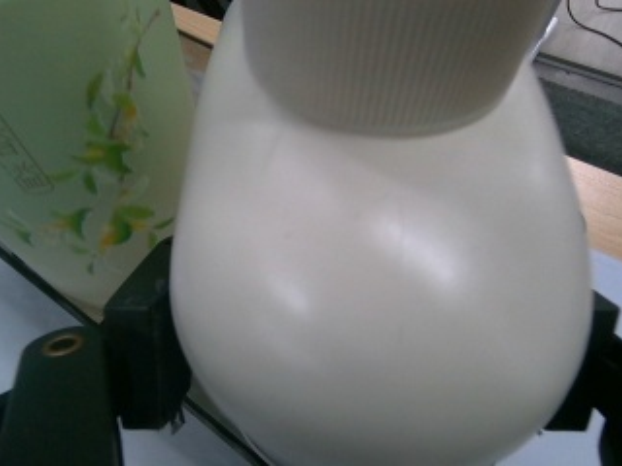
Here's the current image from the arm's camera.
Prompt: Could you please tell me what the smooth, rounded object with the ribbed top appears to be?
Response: It appears to be a cream-white bottle with a ribbed cap.

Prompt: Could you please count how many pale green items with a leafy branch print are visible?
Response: There is one pale green item with a leafy branch print.

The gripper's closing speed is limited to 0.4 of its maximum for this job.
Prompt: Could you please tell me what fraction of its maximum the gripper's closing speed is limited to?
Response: The closing speed is limited to 0.4 of its maximum.

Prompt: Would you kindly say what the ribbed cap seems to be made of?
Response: It seems to be plastic.

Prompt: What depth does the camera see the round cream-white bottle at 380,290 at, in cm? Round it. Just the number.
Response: 5

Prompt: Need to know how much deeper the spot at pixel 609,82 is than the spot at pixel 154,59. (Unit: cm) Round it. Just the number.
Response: 123

